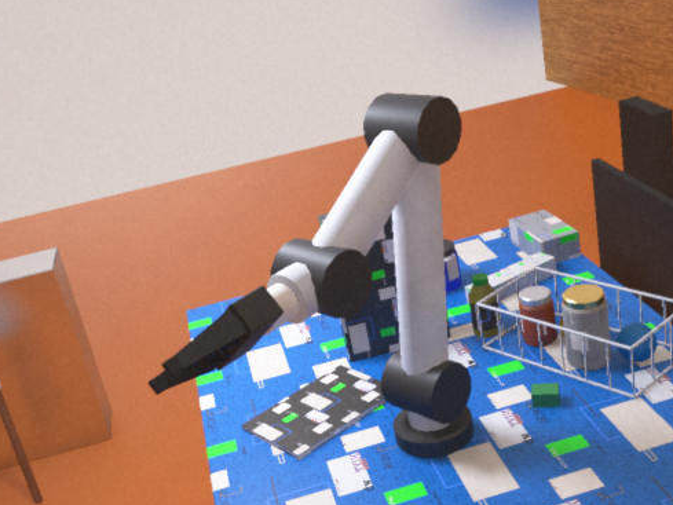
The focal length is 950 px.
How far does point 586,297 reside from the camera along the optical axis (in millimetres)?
1572

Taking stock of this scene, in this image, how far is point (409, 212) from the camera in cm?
137.5

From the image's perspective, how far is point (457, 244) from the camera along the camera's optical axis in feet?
7.274

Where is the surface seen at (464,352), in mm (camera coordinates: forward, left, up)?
(1750, -236, -186)

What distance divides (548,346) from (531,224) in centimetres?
44.1

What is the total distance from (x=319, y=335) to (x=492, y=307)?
0.398 m

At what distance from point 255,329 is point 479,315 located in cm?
66.8

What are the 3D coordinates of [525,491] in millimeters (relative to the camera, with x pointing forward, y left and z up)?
(1355, -271, -344)

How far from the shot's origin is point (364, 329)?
177.7cm

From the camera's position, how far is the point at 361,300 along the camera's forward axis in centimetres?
130.9

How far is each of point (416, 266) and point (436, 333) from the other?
0.113 metres

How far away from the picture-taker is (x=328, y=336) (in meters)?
1.915

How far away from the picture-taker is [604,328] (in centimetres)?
158.5

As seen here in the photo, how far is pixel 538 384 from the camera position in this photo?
5.110ft

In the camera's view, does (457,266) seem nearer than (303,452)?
No

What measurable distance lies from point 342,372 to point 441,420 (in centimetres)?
34.3

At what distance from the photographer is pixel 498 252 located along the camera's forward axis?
83.88 inches

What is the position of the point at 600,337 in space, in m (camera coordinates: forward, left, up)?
(1.585, -0.443, -0.143)

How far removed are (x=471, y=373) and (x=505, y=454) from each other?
254 mm
